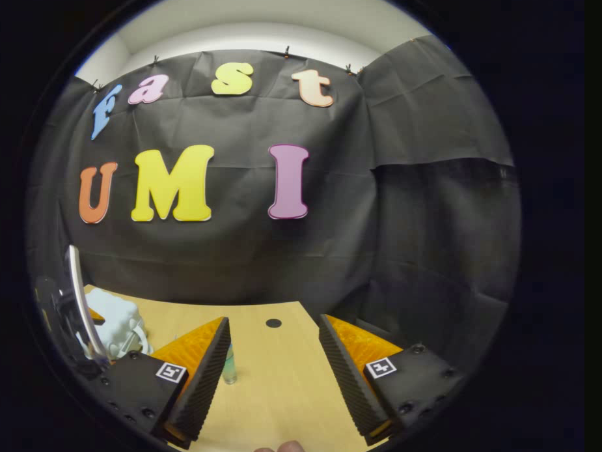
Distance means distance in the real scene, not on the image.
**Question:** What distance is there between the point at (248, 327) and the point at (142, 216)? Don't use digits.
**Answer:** twenty-three inches

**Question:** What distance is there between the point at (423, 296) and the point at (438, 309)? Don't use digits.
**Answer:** four inches

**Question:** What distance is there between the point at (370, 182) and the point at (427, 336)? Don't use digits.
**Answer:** thirty-five inches

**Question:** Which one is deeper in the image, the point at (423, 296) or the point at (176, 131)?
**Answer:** the point at (423, 296)

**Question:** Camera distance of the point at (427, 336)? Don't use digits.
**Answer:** twenty-six inches

